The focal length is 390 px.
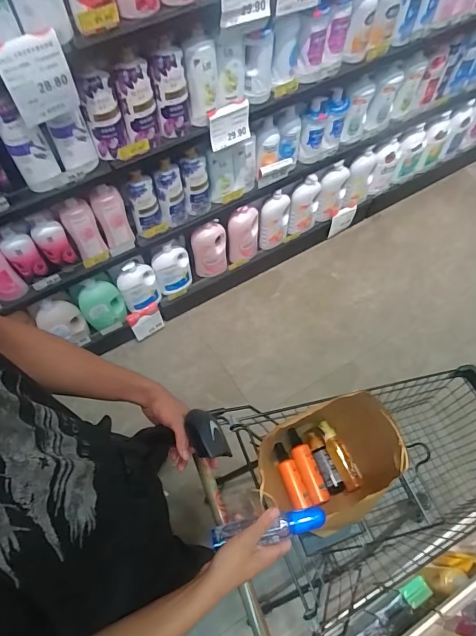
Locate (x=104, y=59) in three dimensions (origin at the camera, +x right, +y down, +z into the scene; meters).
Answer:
(-0.334, -0.627, 1.114)

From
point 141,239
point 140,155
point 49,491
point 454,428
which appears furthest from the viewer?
point 141,239

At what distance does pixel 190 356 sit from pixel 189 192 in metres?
0.696

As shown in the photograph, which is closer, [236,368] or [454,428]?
[454,428]

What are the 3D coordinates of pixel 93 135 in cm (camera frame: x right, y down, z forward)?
(-40.6, -49.4, 121.4)

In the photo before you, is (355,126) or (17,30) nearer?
(17,30)

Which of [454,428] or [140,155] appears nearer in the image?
[454,428]

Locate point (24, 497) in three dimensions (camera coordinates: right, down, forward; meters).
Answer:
(-0.187, 0.158, 0.321)

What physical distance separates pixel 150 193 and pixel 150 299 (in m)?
0.459

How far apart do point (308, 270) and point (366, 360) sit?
56.0 centimetres

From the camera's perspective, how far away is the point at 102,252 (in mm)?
1489

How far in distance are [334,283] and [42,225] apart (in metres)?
1.324

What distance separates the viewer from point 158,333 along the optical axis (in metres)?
1.900

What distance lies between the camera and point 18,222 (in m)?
1.292

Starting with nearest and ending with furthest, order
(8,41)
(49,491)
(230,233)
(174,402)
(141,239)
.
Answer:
(49,491) → (174,402) → (8,41) → (141,239) → (230,233)

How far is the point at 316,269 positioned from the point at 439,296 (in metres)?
0.639

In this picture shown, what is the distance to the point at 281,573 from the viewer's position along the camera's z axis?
50.66 inches

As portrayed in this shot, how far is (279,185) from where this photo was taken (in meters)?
1.759

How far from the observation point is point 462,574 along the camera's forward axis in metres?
1.005

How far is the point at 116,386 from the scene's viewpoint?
0.629 metres

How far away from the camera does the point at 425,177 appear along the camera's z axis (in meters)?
2.521

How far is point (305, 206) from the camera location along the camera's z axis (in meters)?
1.926

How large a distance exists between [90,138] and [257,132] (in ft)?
1.966
